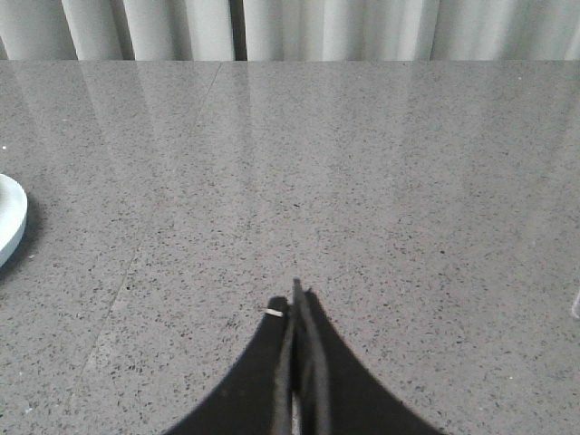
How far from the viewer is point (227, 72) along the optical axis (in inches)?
25.52

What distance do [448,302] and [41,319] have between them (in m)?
0.272

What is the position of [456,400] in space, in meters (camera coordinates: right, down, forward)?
(0.094, 0.107, 0.250)

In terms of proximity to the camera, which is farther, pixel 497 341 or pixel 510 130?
pixel 510 130

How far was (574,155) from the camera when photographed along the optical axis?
0.453 m

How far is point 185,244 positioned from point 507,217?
26.6 cm

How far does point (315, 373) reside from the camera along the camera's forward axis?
0.077 metres

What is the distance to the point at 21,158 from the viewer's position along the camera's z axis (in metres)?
0.463

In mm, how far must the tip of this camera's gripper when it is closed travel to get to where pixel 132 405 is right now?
178

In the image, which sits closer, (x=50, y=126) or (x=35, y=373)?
(x=35, y=373)

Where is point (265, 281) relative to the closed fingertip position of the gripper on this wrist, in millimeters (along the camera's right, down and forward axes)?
(-19, 22, 206)

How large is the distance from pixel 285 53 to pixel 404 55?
18.1 cm

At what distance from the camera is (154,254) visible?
346 mm

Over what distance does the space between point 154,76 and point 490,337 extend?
1.792 ft

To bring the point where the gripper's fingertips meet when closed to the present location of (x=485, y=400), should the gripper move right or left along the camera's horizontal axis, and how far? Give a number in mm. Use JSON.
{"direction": "right", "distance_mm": 107}

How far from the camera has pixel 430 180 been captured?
0.421 metres

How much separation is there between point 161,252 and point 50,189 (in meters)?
0.150

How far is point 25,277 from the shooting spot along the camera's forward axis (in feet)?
1.078

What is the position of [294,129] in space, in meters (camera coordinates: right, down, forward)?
(0.008, -0.089, 0.508)

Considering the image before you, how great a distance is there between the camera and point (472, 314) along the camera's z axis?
29.6 centimetres

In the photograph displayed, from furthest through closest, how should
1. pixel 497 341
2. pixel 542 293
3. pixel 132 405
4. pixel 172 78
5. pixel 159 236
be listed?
1. pixel 172 78
2. pixel 159 236
3. pixel 542 293
4. pixel 497 341
5. pixel 132 405

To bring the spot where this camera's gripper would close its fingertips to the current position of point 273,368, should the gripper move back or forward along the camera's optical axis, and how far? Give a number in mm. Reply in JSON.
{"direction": "back", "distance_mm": 37}

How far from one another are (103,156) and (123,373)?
266mm

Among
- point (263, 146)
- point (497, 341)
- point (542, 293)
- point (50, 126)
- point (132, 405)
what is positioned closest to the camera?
point (132, 405)

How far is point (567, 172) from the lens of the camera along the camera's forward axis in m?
0.427

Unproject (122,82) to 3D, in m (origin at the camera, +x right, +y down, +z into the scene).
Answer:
(-0.227, -0.172, 0.622)

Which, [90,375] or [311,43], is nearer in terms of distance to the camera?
[90,375]
